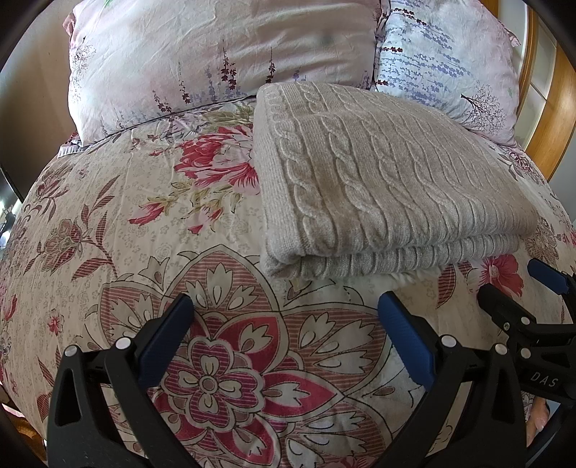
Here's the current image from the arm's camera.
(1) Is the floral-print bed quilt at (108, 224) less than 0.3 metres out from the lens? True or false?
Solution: True.
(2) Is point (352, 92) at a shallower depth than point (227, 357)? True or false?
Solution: False.
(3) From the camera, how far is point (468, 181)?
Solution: Roughly 0.122 metres.
